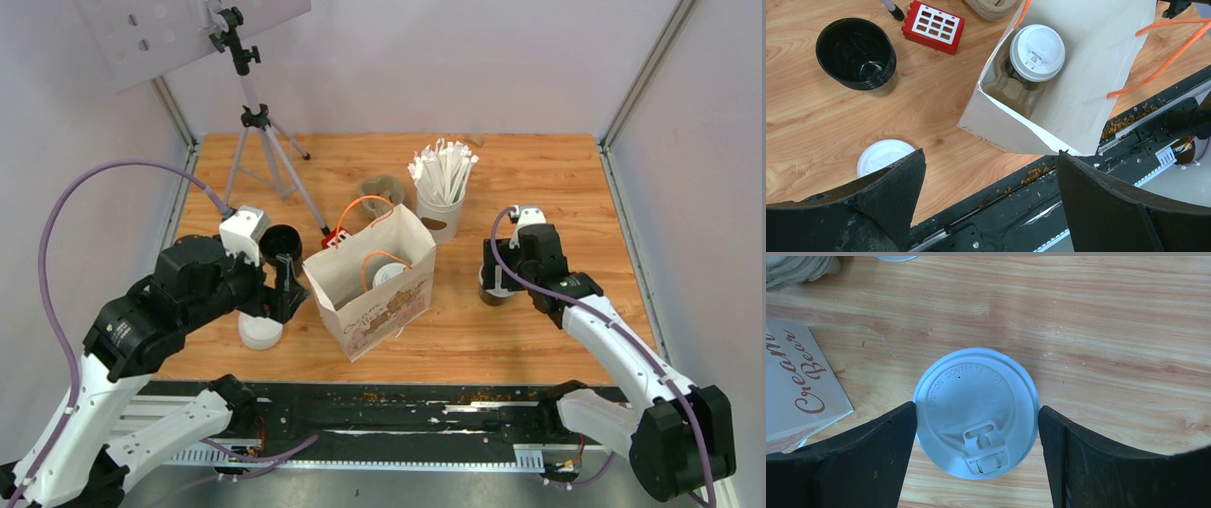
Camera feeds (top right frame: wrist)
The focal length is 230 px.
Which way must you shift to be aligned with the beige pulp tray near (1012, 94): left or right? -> right
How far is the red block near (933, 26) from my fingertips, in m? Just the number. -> 0.344
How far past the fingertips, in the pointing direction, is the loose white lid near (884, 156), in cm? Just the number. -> 11.4
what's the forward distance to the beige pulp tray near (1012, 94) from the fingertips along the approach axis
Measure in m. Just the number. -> 0.222
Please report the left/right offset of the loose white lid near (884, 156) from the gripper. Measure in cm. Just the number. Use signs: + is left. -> 17.4
